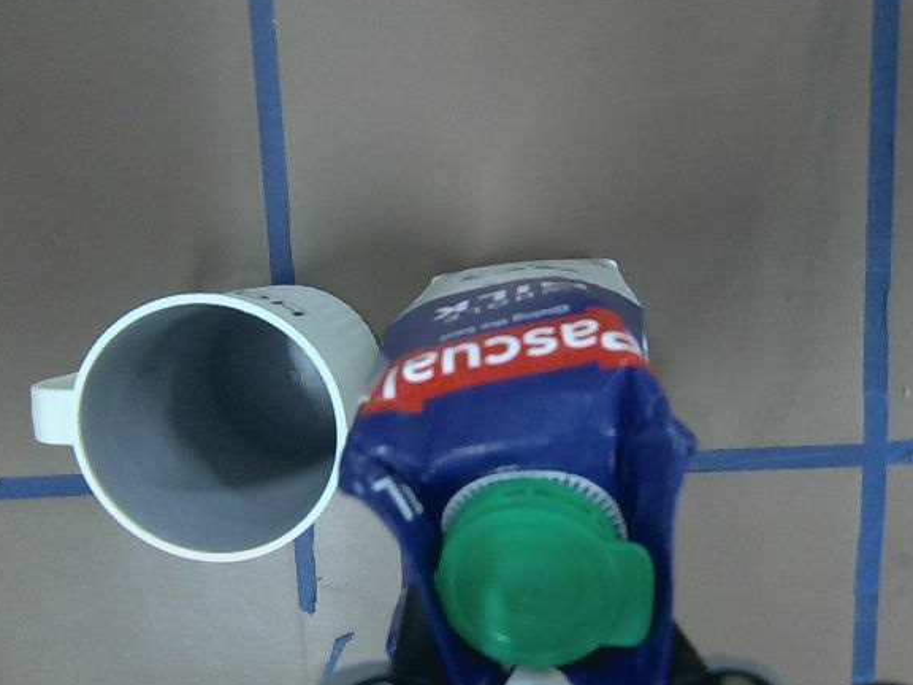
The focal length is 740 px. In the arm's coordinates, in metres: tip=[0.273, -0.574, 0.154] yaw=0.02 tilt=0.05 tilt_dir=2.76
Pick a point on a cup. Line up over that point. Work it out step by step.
Cup: pixel (206, 411)
Spot straight below the gripper: (529, 625)
Error right in the picture ≈ -0.132 m
Error up in the picture ≈ 0.026 m
Picture right, in the arm's axes = (cos(yaw), sin(yaw)) = (cos(0.02), sin(0.02)) = (1.000, 0.020)
Picture up, in the arm's axes = (-sin(yaw), cos(yaw)) = (-0.020, 1.000)
Move = error right × picture right + error up × picture up = -0.132 × (1.000, 0.020) + 0.026 × (-0.020, 1.000) = (-0.133, 0.023) m
Target = tip + move = (0.273, -0.574) + (-0.133, 0.023) = (0.140, -0.551) m
Length of the move = √((-0.133)² + 0.023²) = 0.135 m
Already lined up (within 0.02 m)? 0.135 ≥ 0.02, so no
